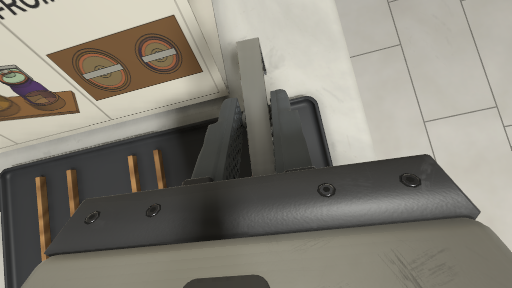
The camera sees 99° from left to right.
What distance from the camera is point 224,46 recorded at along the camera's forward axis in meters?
0.260

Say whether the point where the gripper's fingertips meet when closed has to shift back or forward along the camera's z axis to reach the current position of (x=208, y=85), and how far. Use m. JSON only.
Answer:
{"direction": "forward", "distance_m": 0.085}

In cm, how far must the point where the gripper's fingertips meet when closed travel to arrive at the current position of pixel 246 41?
4.5

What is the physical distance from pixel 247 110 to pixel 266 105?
13 millimetres

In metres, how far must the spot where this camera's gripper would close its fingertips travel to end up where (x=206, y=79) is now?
0.103

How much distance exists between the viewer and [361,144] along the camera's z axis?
0.227m

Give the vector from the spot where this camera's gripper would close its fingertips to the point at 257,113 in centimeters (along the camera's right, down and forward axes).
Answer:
(0.1, 0.5, -0.6)

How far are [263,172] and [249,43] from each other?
8.7 centimetres

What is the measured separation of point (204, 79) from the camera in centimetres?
22.9

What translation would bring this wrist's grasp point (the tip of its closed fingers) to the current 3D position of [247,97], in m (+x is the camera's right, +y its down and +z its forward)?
(-0.006, -0.006, -0.004)

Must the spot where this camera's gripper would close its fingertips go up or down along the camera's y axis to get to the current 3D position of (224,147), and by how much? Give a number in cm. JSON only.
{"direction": "down", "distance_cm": 2.7}

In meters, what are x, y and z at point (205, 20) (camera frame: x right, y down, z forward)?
(-0.060, -0.147, 0.264)

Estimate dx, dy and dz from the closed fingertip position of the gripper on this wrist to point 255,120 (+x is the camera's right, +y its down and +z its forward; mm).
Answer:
(-1, 10, -6)

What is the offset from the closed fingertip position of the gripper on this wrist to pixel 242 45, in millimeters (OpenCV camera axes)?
(-10, -42, 1)

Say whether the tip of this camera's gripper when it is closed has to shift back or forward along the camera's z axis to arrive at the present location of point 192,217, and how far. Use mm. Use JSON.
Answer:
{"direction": "back", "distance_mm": 89}

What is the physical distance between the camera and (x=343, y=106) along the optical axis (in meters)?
0.233

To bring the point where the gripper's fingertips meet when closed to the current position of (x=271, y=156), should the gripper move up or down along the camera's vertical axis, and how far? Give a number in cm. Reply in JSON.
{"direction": "down", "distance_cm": 3.3}

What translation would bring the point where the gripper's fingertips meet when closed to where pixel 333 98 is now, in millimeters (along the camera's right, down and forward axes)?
(82, -23, 85)

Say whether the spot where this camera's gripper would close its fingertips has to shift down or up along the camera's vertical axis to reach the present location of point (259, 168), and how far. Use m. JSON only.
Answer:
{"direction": "down", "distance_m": 0.041}

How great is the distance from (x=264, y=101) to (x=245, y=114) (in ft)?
0.049
